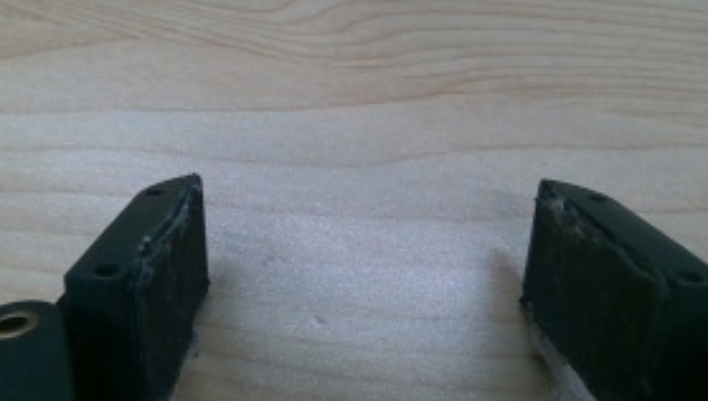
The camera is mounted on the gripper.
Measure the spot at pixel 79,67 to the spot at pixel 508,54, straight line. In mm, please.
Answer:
105 millimetres
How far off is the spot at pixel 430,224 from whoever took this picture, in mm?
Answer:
116 millimetres
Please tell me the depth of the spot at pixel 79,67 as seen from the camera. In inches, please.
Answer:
5.1 inches
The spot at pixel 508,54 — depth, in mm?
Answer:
138 millimetres
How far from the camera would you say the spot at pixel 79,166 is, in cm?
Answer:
11.7 centimetres
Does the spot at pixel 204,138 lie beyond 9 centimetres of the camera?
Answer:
yes
